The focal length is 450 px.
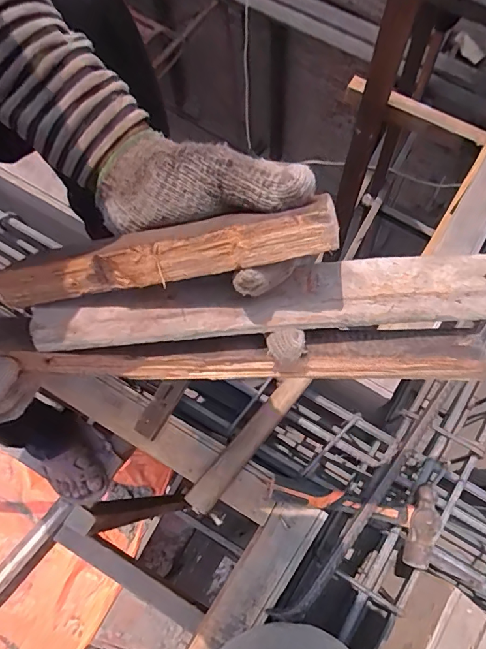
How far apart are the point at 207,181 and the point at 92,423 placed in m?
0.934

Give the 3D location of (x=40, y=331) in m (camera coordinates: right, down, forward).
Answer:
(-0.118, 0.005, 0.277)

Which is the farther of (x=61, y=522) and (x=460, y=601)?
(x=61, y=522)

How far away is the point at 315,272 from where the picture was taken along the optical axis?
0.299 meters

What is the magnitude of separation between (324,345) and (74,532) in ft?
3.108

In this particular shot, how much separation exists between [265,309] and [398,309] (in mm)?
85

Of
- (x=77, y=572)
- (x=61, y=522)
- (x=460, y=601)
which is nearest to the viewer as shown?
(x=460, y=601)

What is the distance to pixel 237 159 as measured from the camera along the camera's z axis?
0.260 metres

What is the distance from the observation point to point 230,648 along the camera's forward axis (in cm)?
58.3

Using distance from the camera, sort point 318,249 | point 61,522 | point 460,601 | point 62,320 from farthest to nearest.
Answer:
point 61,522 > point 460,601 > point 62,320 > point 318,249

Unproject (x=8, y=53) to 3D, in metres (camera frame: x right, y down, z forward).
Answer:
(-0.133, -0.154, 0.287)

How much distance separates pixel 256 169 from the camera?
24.8 cm

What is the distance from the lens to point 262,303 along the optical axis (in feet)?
0.926

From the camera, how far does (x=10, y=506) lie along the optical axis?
2046 mm

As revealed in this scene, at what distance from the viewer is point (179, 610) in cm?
93.9

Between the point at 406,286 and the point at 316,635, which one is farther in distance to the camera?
the point at 316,635

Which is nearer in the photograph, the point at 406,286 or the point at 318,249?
the point at 318,249

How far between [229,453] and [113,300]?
16.88 inches

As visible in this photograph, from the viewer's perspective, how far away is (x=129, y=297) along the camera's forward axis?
0.941 ft

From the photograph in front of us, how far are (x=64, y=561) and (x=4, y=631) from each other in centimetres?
35.5

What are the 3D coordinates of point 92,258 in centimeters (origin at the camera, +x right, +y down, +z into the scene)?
(-8.3, -3.5, 26.4)

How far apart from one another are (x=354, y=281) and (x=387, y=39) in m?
1.389

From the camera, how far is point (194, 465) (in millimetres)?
681
